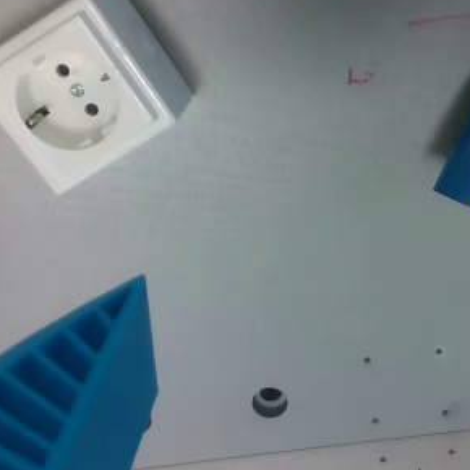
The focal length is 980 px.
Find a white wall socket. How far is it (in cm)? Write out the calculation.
Pixel: (83, 86)
Opposite edges: (11, 137), (152, 39)
Size in the image = √((152 − 11)² + (137 − 39)²) = 172 px
Physical size ≈ 6.9 cm
Distance = focal length × physical size ÷ size in the image = 980 × 6.9 ÷ 172 = 39.3 cm
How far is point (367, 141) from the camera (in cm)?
44.3
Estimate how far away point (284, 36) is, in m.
0.423
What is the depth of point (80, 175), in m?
0.403
